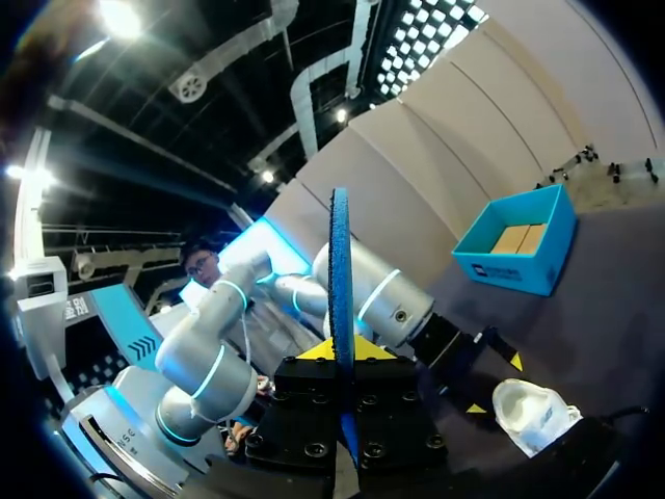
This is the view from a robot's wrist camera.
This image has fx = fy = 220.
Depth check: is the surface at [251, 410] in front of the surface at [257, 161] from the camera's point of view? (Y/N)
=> Y.
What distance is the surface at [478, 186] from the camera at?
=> 2.01 metres.
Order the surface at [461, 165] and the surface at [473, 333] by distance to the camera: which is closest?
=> The surface at [473, 333].
